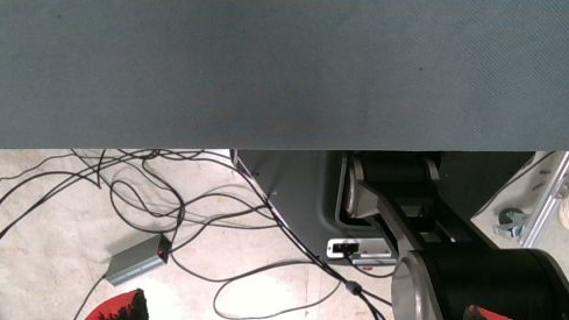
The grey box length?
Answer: I'd say 0.23 metres.
